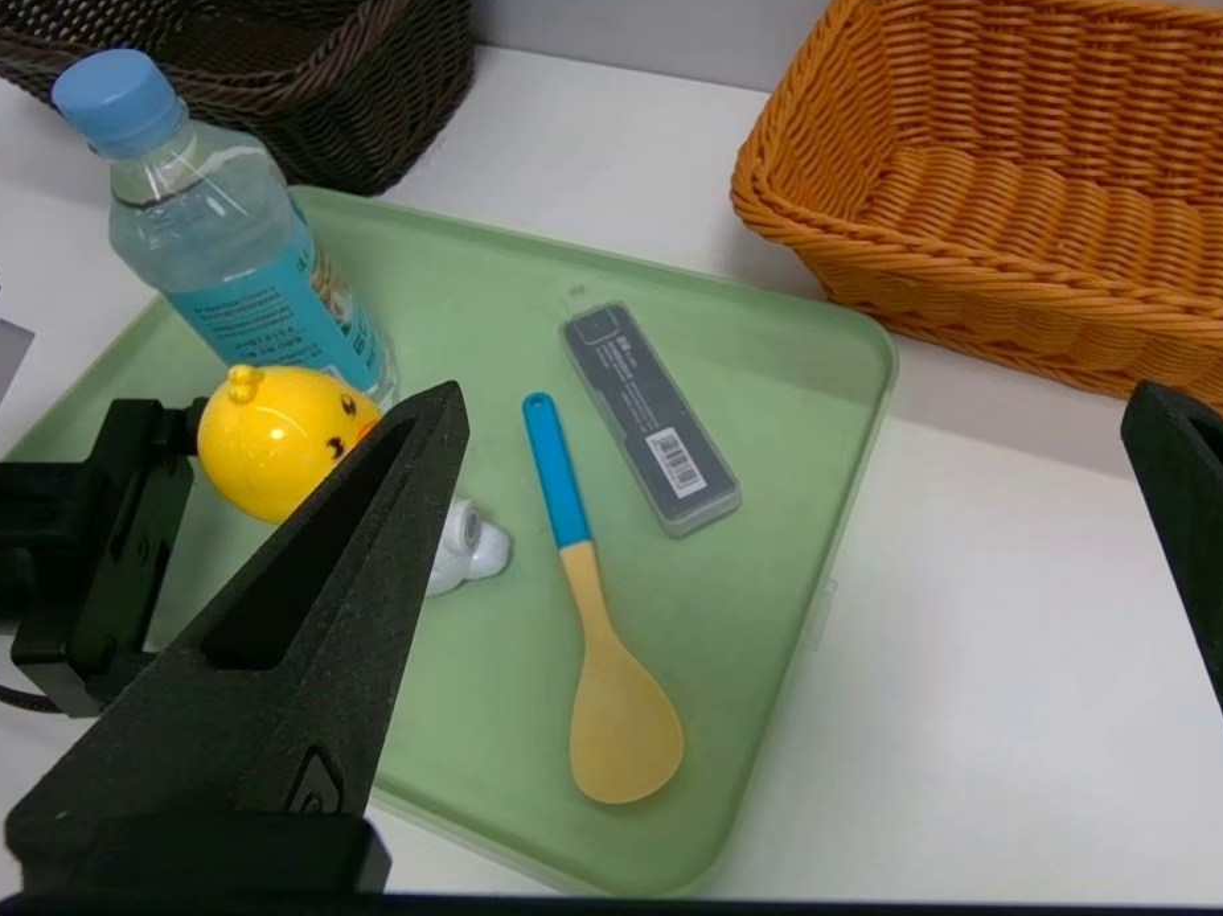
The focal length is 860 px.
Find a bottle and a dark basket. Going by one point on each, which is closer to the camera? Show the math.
Bottle: pixel (214, 239), depth ≈ 30.5 cm
Dark basket: pixel (279, 35), depth ≈ 58.2 cm
Depths: 30.5 < 58.2
Closer to the camera: bottle
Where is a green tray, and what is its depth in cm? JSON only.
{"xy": [779, 362], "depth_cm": 40.3}
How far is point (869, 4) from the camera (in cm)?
41.8
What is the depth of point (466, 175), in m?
0.51
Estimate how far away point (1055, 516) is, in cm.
35.2
